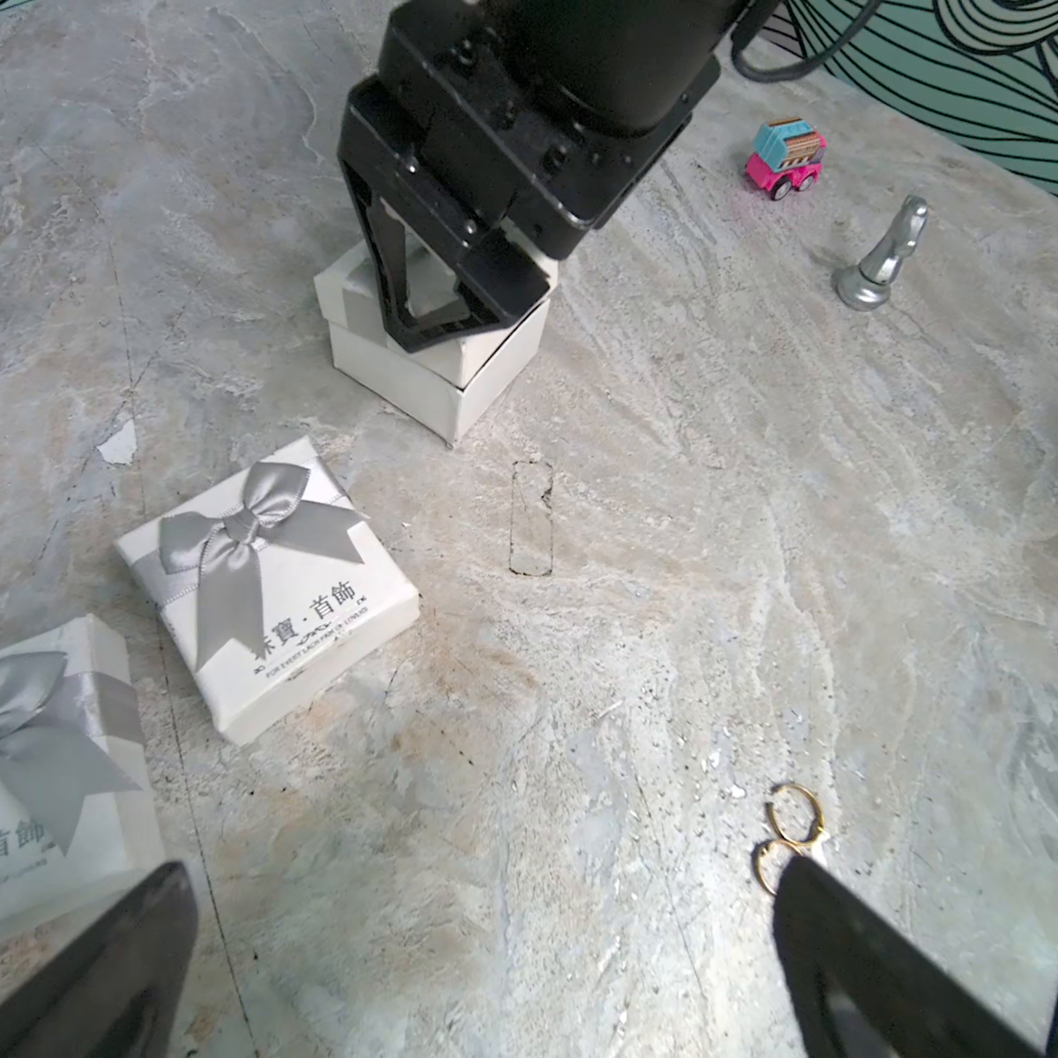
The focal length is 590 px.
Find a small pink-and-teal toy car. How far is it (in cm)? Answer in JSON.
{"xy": [787, 156], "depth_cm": 36.4}
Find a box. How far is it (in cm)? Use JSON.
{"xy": [281, 592], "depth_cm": 19.5}
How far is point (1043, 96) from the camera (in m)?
0.446
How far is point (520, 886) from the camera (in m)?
0.201
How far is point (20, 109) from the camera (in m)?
0.344
